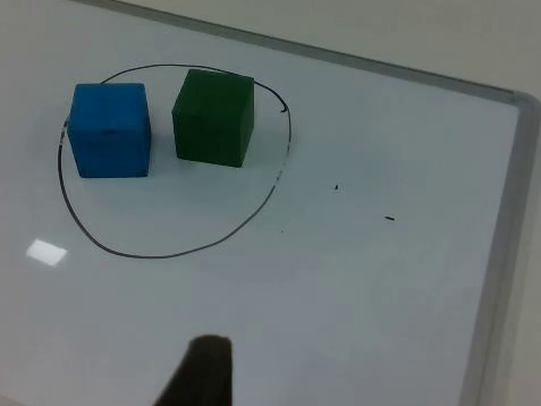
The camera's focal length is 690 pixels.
* **true width of the blue cube @ x=110, y=132:** 5.6 centimeters.
* **the green cube @ x=213, y=112 range from camera:** 47.4 centimeters.
* **the blue cube @ x=110, y=132 to the green cube @ x=213, y=112 straight line:** 7.1 centimeters.
